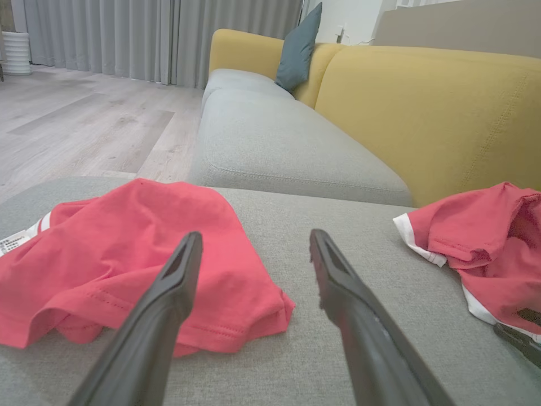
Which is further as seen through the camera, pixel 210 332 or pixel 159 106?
pixel 159 106

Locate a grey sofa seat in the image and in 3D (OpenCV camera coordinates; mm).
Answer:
(277, 141), at (18, -160, 734)

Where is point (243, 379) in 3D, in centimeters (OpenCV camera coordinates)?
(-1.8, 12.1, 18.2)

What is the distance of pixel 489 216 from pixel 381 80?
831 mm

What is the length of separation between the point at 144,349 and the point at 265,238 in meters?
0.260

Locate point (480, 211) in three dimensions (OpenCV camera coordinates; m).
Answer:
(0.257, 0.010, 0.345)

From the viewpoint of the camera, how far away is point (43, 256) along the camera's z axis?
0.558 ft

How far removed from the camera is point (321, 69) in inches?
62.88

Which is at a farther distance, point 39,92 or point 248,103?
point 39,92

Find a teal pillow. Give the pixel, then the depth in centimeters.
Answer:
(296,47), 179.1 centimeters

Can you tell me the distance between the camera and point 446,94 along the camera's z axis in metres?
0.720

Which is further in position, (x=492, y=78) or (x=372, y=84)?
(x=372, y=84)

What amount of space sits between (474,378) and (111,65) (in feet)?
12.974

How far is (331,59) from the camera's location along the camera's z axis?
1553 mm

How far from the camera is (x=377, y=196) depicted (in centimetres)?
68.3

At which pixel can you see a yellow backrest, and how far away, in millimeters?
(456,112), 684 millimeters

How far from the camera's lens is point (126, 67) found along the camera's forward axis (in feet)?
10.410

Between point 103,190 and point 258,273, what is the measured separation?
0.281 m

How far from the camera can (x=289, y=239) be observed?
327 mm

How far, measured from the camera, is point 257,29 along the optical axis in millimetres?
3255
